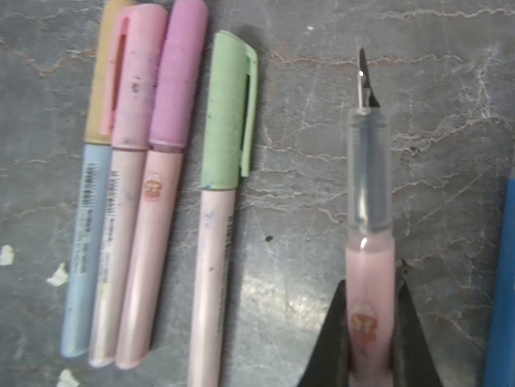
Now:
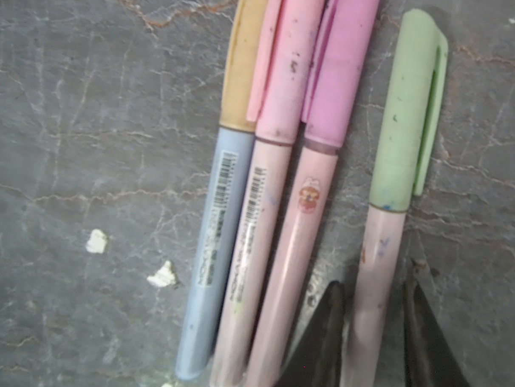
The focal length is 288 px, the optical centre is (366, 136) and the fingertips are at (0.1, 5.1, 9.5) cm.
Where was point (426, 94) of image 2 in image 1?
[239, 94]
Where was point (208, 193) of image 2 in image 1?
[79, 198]
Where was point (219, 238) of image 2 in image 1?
[89, 233]
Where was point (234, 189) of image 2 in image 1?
[99, 191]
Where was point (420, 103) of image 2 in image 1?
[230, 102]
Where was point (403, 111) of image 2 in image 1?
[215, 110]
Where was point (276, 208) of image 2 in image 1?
[134, 202]
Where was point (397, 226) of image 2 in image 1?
[221, 202]
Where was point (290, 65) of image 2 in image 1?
[132, 87]
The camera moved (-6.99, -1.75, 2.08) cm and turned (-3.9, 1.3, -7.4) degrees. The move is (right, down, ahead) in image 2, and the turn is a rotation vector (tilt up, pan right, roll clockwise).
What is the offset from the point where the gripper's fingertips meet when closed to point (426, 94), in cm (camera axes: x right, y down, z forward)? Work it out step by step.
In image 1: (239, 94)
Lens distortion: small
With the camera's turn undone = (239, 94) rotated by (3.9, -1.3, 7.4) degrees = (237, 56)
Parallax in x = 237 − 426 = -189 px
Pixels from centre = 237 − 366 = -129 px
Depth = (focal length × move right − pixels from centre × move ahead) / parallax = (288 × (-6.99) − (-129) × 2.08) / (-189) = (-2013.12 − (-268.32)) / (-189) = -1744.8 / (-189) = 9.2 cm
Right of the camera = (x − centre x) × depth / focal length = (426 − 366) × 9.2 / 288 = 1.9 cm
Down from the camera = (y − centre y) × depth / focal length = (94 − 136) × 9.2 / 288 = -1.3 cm
From the fingertips = (right, down, depth) − fingertips = (1.9, -1.3, 9.2) − (0.1, 5.1, 9.5) = (1.8, -6.4, -0.3) cm
If I closed now, would that point be between the fingertips? no
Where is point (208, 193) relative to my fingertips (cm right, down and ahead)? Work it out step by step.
In image 1: (79, 198)
Lens distortion: small
With the camera's turn undone = (79, 198) rotated by (3.9, -1.3, 7.4) degrees = (64, 141)
Parallax in x = 64 − 208 = -144 px
Pixels from centre = 64 − 366 = -302 px
Depth = (focal length × move right − pixels from centre × move ahead) / parallax = (288 × (-6.99) − (-302) × 2.08) / (-144) = (-2013.12 − (-628.16)) / (-144) = -1384.96 / (-144) = 9.6 cm
Right of the camera = (x − centre x) × depth / focal length = (208 − 366) × 9.6 / 288 = -5.3 cm
Down from the camera = (y − centre y) × depth / focal length = (193 − 136) × 9.6 / 288 = 1.9 cm
From the fingertips = (right, down, depth) − fingertips = (-5.3, 1.9, 9.6) − (0.1, 5.1, 9.5) = (-5.4, -3.2, 0.1) cm
If I closed now, would that point be between the fingertips? no
